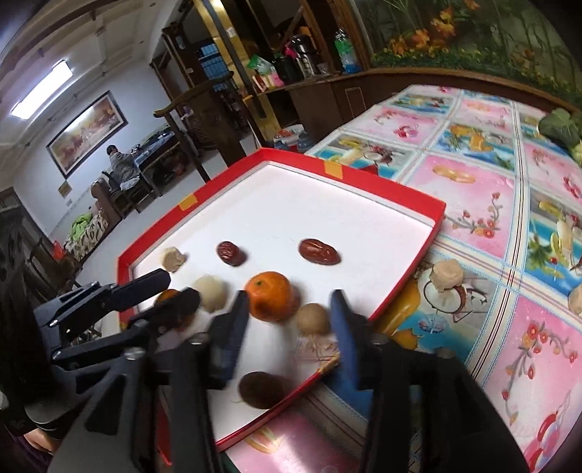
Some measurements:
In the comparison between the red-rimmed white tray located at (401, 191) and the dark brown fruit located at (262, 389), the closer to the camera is the dark brown fruit.
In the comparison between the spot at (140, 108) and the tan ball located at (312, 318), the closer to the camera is the tan ball located at (312, 318).
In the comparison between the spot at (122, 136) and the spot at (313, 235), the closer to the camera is the spot at (313, 235).
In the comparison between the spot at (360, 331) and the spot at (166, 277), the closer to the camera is the spot at (360, 331).
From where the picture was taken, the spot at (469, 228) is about 15.2 cm away.
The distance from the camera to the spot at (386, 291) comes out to 13.5 cm.
